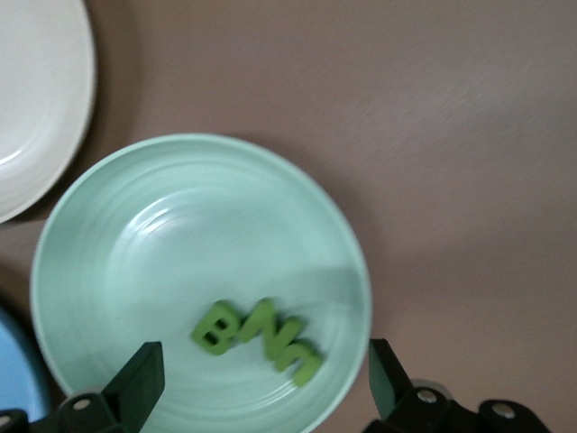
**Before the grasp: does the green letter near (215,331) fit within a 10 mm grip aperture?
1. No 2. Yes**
1

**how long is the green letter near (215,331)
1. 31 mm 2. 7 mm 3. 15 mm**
1

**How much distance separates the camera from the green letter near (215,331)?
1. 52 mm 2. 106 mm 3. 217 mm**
3

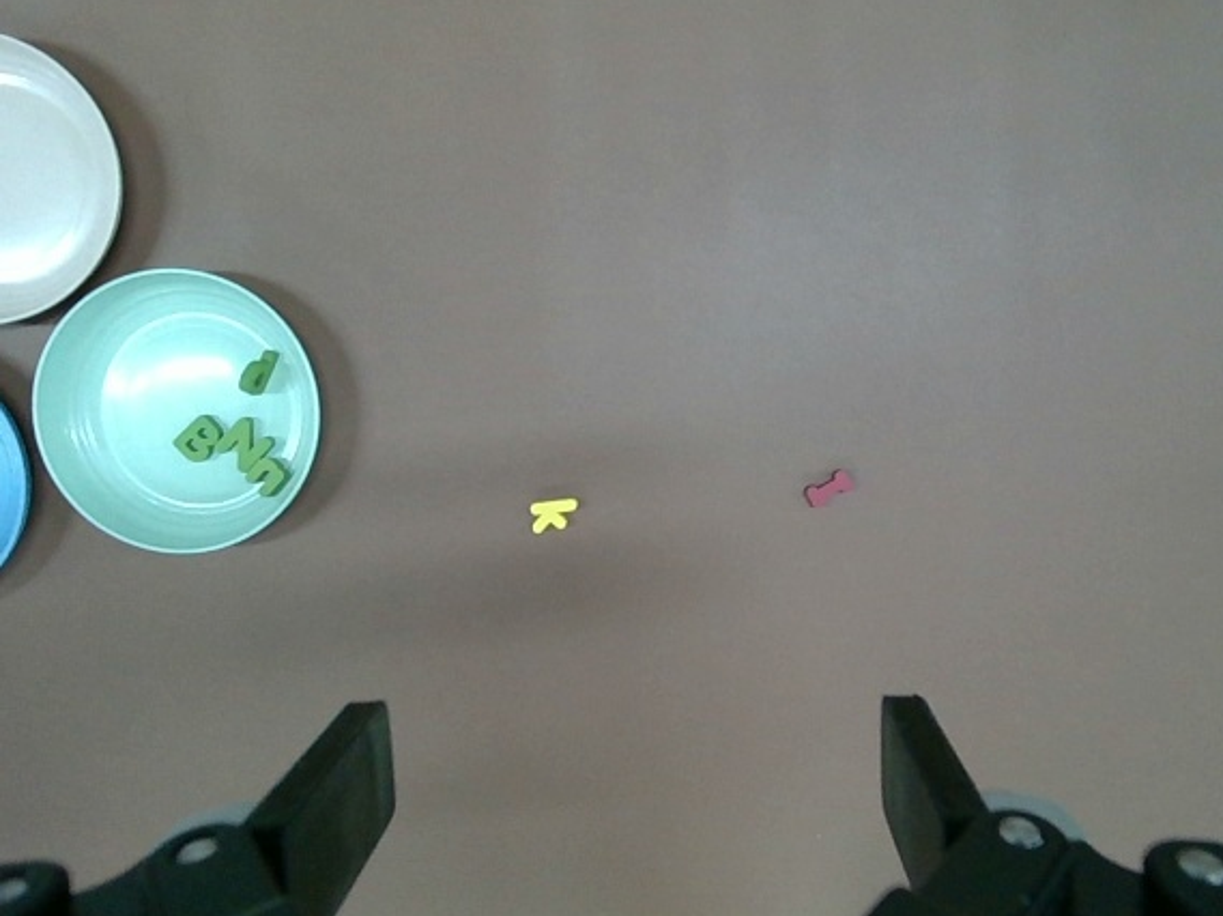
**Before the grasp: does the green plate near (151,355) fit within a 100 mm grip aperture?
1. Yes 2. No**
2

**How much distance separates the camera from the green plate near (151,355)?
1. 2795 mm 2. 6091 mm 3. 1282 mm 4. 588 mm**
4

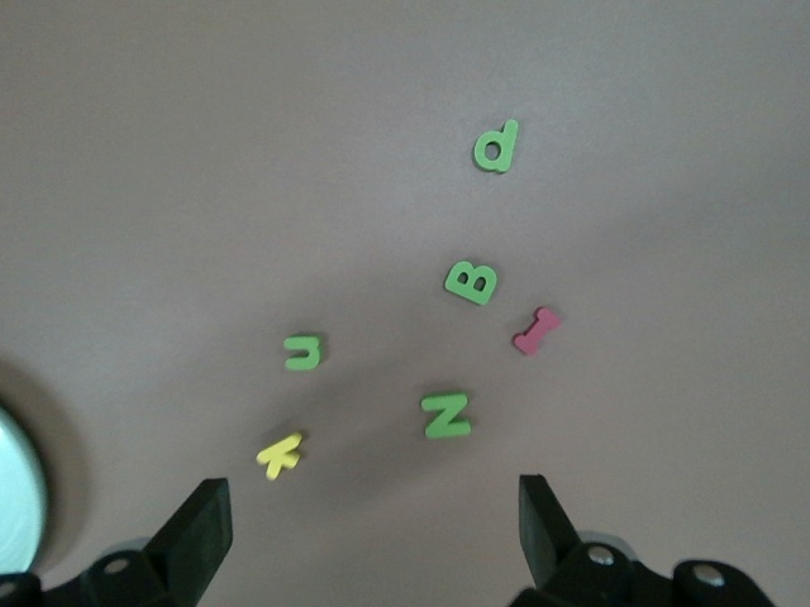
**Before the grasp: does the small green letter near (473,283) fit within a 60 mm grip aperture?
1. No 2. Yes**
2

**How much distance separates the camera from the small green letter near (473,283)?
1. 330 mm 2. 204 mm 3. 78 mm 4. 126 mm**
1

